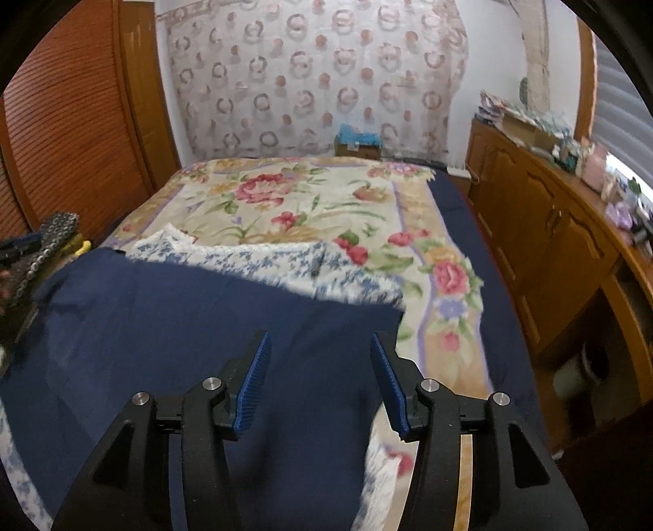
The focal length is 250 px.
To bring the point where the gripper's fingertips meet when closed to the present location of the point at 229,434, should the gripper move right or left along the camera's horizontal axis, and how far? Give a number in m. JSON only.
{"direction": "left", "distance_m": 0.028}

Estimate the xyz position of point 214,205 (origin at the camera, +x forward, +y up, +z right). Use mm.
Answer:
(954, 273, -434)

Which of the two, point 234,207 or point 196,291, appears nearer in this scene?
point 196,291

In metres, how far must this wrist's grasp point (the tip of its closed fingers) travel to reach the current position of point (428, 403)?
0.071

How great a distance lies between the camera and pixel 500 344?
454 millimetres

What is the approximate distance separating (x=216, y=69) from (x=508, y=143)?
209.6 centimetres

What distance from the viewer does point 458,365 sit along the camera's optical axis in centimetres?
43.6

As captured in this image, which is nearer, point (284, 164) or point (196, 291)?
point (196, 291)

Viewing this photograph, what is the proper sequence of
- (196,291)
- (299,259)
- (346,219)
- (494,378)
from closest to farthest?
(196,291), (494,378), (299,259), (346,219)

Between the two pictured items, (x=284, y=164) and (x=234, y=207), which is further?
(x=284, y=164)

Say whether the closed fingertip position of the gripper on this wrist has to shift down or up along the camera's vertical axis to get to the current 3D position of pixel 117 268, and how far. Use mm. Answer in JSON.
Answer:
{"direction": "up", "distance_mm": 41}

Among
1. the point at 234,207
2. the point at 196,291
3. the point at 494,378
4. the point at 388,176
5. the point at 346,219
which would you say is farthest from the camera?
the point at 388,176

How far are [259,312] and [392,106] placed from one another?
1836mm

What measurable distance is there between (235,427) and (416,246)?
0.721 m

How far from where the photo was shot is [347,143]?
158.9 centimetres

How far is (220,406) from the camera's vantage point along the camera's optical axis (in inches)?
2.61

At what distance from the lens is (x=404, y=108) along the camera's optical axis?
4.782 ft

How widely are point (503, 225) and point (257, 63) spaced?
1998 mm

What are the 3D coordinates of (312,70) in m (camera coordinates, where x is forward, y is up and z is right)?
(1.369, 1.428, -0.050)

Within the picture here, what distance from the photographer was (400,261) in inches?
25.65

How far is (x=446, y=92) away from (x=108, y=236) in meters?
2.156

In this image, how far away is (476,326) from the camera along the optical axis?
498mm

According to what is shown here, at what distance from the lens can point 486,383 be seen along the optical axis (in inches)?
15.53

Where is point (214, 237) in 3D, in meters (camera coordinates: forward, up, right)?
(0.787, 0.114, -0.351)

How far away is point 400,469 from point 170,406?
1.350ft

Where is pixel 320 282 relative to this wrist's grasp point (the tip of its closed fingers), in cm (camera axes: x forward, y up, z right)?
(44.9, 1.0, 0.2)

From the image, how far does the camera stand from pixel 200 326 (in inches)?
8.39
